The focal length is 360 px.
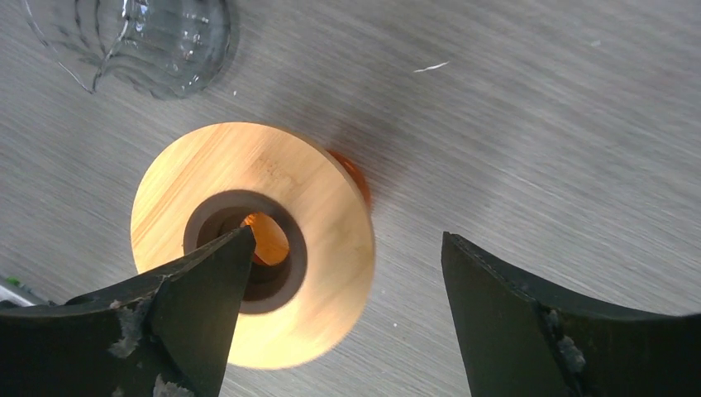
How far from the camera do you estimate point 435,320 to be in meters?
0.308

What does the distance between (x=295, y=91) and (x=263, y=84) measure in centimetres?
2.8

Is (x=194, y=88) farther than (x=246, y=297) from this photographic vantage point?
Yes

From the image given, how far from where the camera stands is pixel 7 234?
1.205ft

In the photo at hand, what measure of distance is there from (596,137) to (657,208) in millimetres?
70

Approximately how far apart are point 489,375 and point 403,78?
22.5 centimetres

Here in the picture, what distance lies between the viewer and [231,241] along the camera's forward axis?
0.417 feet

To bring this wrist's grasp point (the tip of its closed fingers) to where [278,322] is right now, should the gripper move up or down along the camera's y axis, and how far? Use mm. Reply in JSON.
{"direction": "down", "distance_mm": 41}

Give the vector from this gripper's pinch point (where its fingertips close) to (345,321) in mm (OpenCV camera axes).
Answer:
(0, 39, 14)

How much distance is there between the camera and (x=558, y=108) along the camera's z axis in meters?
0.260

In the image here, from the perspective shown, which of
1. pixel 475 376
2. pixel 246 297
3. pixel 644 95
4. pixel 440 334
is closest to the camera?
pixel 475 376

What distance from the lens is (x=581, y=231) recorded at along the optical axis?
0.897ft

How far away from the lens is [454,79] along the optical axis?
10.54 inches

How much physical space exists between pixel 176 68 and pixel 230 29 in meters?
0.057

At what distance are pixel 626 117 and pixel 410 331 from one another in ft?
0.771

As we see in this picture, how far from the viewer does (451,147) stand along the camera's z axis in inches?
10.92

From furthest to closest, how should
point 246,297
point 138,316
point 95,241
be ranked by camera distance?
point 95,241 > point 246,297 > point 138,316

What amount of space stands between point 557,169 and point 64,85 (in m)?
0.430

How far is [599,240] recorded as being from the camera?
0.273 m

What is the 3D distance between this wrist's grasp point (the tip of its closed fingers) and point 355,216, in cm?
1.1

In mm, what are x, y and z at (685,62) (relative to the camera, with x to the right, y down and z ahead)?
(226, -93, 241)

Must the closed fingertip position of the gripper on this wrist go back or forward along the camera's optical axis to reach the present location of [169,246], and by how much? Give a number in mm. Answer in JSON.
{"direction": "forward", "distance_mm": 22}

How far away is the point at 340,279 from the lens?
6.29 inches

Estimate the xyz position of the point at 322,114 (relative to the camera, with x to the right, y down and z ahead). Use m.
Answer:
(-0.024, -0.069, 0.289)

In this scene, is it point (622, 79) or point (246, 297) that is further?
point (622, 79)

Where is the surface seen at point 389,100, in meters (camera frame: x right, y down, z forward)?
(0.029, -0.077, 0.278)
